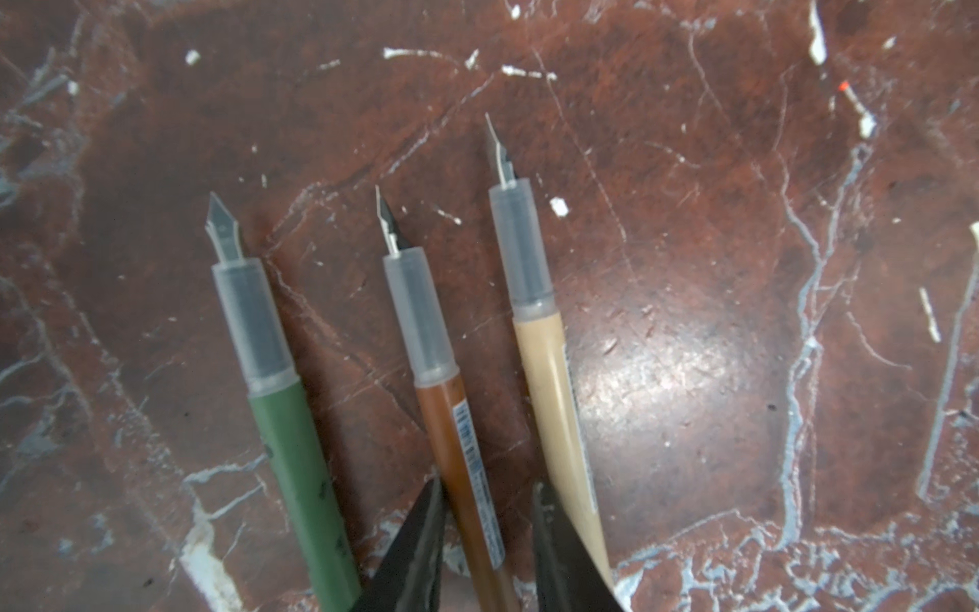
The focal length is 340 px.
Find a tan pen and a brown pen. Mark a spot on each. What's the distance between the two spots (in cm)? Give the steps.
Tan pen: at (538, 326), depth ≈ 8.4 cm
Brown pen: at (440, 389), depth ≈ 8.7 cm
Gap in the image plane ≈ 2.9 cm
Depth gap = 8.7 - 8.4 = 0.3 cm
Straight-line distance = √(gap in the image plane² + depth gap²) = √(2.9² + 0.3²) = 2.9 cm
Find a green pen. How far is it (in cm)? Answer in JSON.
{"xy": [277, 396], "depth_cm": 8.5}
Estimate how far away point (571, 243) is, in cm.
9.1
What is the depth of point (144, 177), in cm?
8.8
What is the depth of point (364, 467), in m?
0.097
